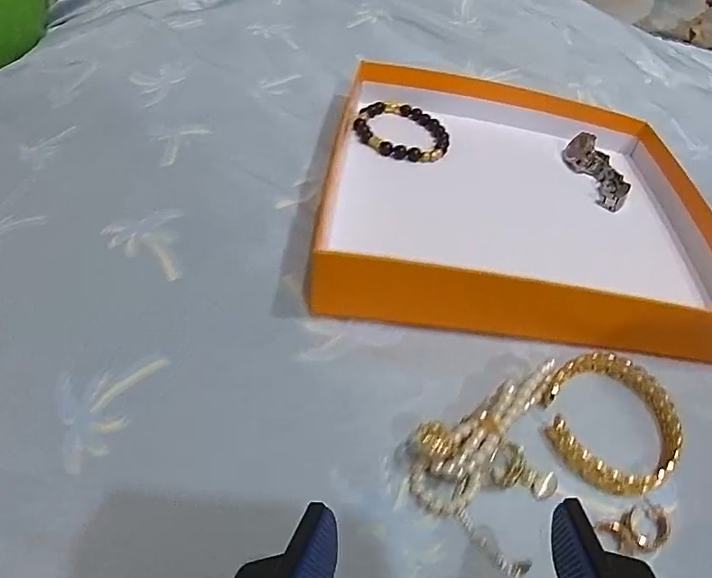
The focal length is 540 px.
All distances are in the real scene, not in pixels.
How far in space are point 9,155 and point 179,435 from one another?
0.242 m

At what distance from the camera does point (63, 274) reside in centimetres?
21.5

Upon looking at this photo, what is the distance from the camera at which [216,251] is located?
9.14 inches

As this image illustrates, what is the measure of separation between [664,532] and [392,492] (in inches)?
3.76

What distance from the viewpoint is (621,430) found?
0.181m

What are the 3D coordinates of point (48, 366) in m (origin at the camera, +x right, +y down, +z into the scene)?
(-0.117, 0.024, 0.181)

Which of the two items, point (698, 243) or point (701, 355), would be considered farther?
point (698, 243)

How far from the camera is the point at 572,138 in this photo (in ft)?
1.165

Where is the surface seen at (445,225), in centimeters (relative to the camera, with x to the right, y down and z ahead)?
(4.3, -3.1, 26.2)

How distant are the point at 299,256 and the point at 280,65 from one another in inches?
8.19

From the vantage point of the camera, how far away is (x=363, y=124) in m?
0.317

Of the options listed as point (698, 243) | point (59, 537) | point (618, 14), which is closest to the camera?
point (59, 537)

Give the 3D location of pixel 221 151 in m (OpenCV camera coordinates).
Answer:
(-0.076, -0.078, 0.293)

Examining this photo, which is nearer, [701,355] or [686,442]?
[686,442]

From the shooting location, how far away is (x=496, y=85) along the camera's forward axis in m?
0.338

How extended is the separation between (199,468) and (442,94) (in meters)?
0.283

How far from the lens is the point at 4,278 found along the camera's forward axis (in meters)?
0.212

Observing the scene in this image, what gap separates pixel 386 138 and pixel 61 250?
0.192m

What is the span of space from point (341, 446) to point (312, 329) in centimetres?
5.1

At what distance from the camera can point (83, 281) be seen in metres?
0.214

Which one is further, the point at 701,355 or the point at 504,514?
the point at 701,355

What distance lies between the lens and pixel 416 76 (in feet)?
1.114

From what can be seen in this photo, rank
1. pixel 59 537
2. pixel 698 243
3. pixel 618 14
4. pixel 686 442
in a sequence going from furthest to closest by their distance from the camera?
pixel 618 14 > pixel 698 243 > pixel 686 442 > pixel 59 537
